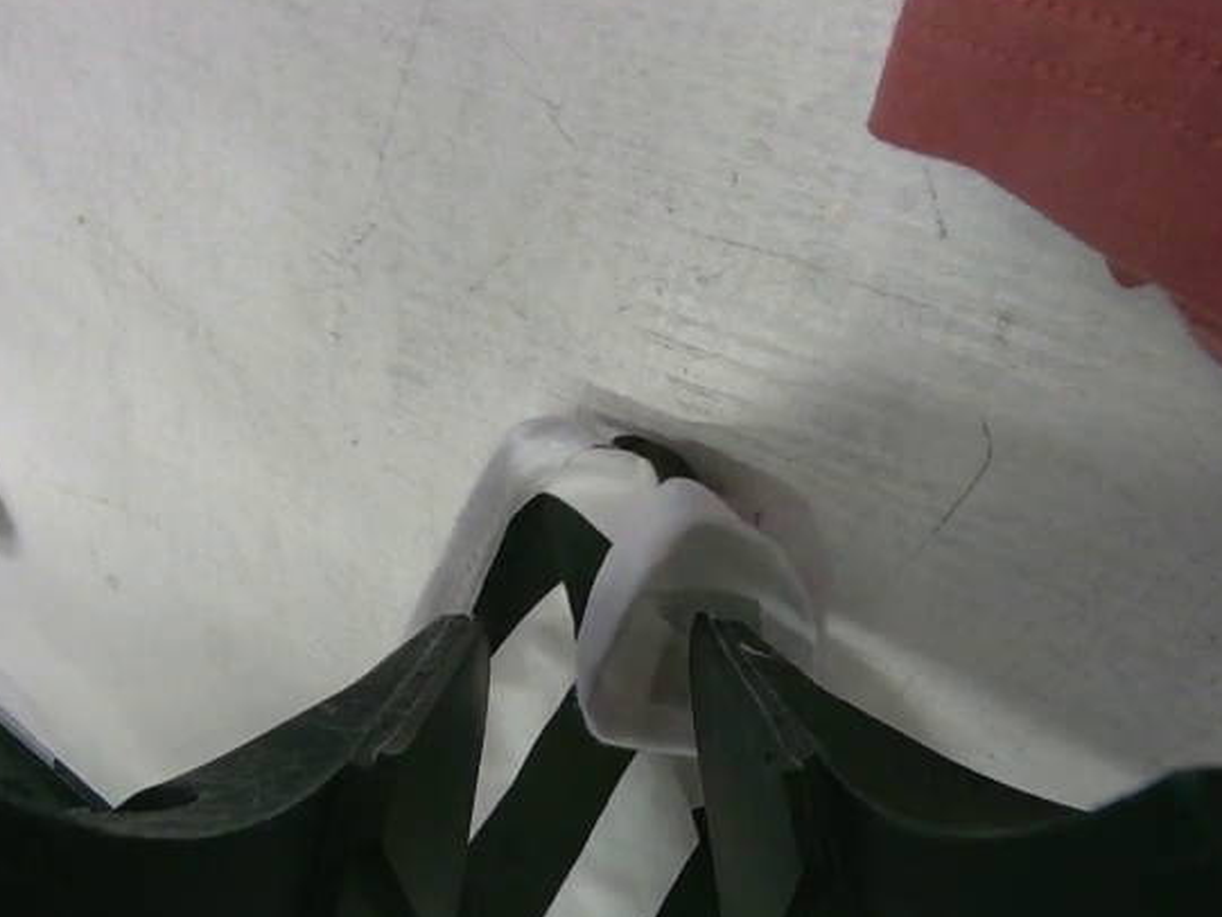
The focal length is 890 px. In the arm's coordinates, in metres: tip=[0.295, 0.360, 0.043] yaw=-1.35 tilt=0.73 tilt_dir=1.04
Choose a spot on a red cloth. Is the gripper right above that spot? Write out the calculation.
Red cloth: at (1141, 105)
Going straight down, the gripper lands at: (574, 621)
Gap right in the picture ≈ 0.067 m
Gap up in the picture ≈ 0.078 m
Picture right, in the arm's axes = (cos(yaw), sin(yaw)) = (cos(-1.35), sin(-1.35)) = (0.219, -0.976)
Picture up, in the arm's axes = (-sin(yaw), cos(yaw)) = (0.976, 0.219)
Move = gap right * picture right + gap up * picture up = 0.067 * (0.219, -0.976) + 0.078 * (0.976, 0.219) = (0.091, -0.048) m
Target = tip + move = (0.295, 0.360) + (0.091, -0.048) = (0.386, 0.312) m
Distance to move = sqrt(0.091^2 + (-0.048)^2) = 0.103 m
Lined up (within 0.02 m)? 0.103 >= 0.02, so no
